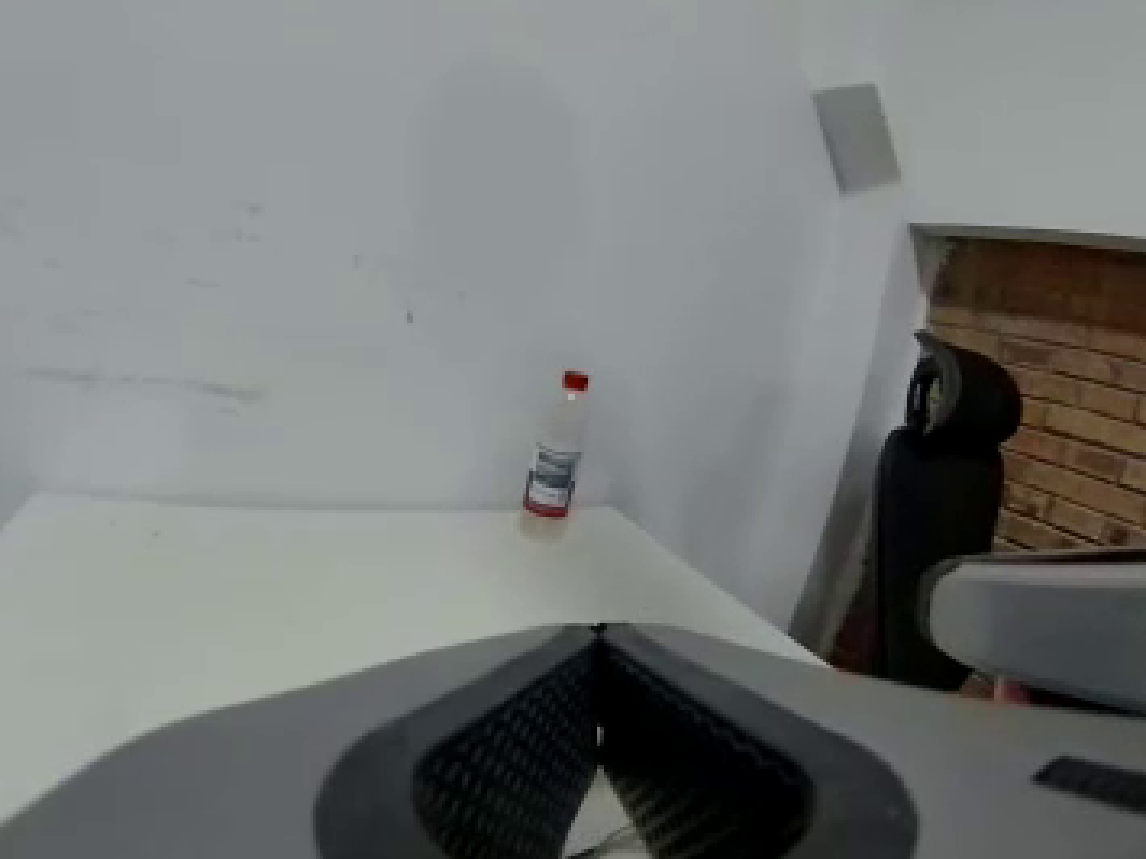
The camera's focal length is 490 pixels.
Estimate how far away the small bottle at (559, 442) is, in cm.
66.4
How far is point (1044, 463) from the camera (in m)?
0.786
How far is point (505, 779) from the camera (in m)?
0.067
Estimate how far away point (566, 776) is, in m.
0.083
